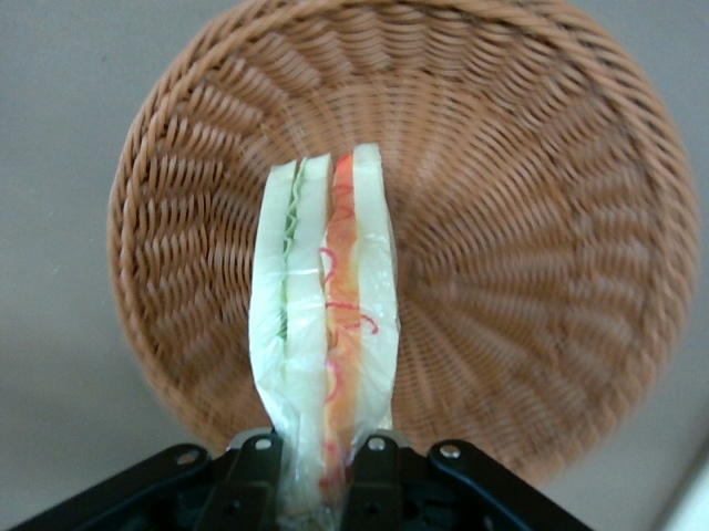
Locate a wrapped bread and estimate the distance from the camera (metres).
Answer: (319, 451), 0.12 metres
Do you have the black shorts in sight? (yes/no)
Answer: No
